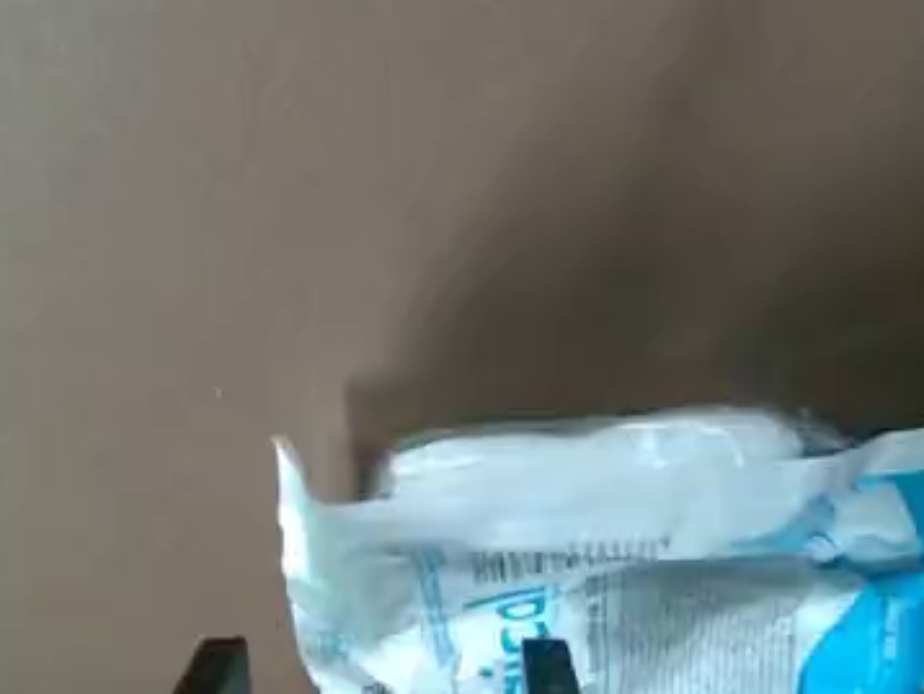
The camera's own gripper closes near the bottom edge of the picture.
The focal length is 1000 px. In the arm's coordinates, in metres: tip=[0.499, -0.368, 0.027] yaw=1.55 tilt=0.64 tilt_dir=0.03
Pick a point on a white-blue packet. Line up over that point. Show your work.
White-blue packet: at (649, 594)
Going straight down, the gripper lands at: (389, 631)
Error right in the picture ≈ 0.042 m
Error up in the picture ≈ 0.008 m
Picture right, in the arm's axes = (cos(yaw), sin(yaw)) = (cos(1.55), sin(1.55)) = (0.021, 1.000)
Picture up, in the arm's axes = (-sin(yaw), cos(yaw)) = (-1.000, 0.021)
Move = error right × picture right + error up × picture up = 0.042 × (0.021, 1.000) + 0.008 × (-1.000, 0.021) = (-0.007, 0.042) m
Goal = tip + move = (0.499, -0.368) + (-0.007, 0.042) = (0.492, -0.326) m
Distance to move = √((-0.007)² + 0.042²) = 0.043 m
Lined up before the move (within 0.02 m)? 0.043 ≥ 0.02, so no
